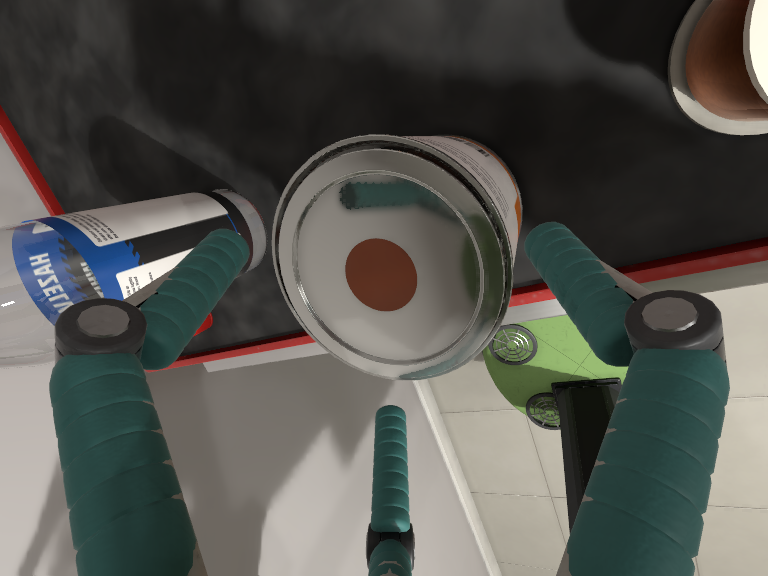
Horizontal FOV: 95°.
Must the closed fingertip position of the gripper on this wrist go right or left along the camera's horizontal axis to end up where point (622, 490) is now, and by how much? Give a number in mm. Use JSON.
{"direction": "right", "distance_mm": 33}

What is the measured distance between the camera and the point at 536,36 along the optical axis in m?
0.193

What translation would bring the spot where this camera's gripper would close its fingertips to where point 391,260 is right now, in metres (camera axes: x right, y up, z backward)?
(0.002, 0.020, -0.013)

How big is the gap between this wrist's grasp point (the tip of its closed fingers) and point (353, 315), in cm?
3.5

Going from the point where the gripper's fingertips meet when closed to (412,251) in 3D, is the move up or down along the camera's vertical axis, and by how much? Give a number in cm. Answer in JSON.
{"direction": "up", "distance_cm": 2.3}

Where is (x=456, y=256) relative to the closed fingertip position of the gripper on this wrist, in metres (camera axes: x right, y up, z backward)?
(0.026, 0.021, -0.003)

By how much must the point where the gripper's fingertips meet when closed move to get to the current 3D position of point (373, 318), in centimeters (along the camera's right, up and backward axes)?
(-0.6, -0.4, -2.7)

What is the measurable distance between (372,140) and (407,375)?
0.326 ft

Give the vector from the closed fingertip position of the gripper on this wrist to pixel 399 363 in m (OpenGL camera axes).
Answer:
(0.006, -0.025, -0.030)

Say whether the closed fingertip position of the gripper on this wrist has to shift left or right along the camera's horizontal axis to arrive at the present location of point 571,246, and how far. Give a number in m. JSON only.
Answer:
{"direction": "right", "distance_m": 0.048}

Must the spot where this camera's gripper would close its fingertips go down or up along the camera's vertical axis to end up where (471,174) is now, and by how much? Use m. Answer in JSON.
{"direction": "up", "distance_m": 0.049}

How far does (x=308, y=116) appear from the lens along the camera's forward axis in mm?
257

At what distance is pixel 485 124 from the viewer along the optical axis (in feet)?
0.715

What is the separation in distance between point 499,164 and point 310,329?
0.141m

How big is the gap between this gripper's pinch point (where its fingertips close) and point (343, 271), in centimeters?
3.5

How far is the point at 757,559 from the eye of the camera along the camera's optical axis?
4.145 ft

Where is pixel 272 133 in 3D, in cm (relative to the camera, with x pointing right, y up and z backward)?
(-8.6, 11.9, -27.3)

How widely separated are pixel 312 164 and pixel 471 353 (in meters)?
0.100

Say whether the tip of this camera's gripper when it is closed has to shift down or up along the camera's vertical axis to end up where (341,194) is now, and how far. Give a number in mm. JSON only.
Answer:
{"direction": "up", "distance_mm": 46}

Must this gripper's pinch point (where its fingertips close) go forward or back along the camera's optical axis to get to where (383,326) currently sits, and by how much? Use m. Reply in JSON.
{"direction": "forward", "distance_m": 0.027}
